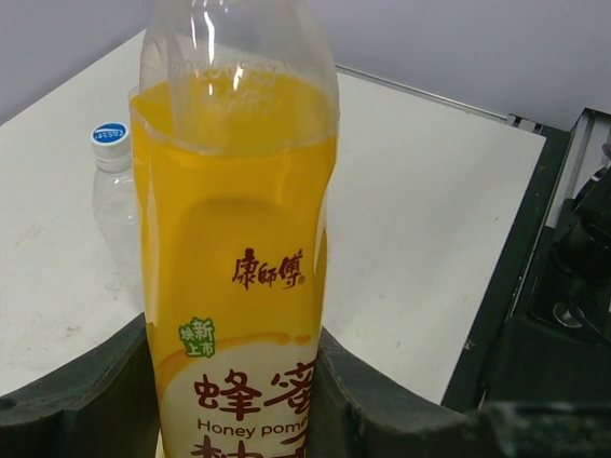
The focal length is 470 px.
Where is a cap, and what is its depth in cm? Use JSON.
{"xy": [110, 143], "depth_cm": 33.5}
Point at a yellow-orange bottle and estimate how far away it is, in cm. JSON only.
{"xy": [234, 96], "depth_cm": 7.8}
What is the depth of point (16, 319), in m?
0.498
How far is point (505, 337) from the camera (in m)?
0.474
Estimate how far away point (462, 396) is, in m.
0.441
